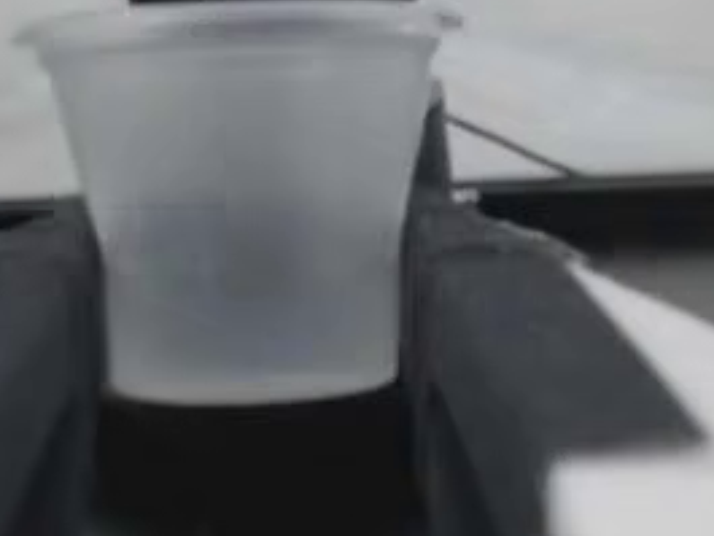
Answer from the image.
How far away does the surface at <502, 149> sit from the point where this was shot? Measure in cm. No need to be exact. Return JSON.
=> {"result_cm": 82}
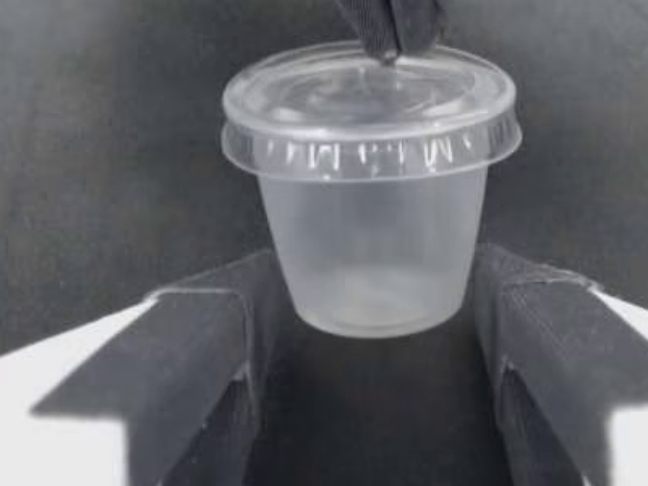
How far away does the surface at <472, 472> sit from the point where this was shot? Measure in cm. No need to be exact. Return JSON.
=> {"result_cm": 15}
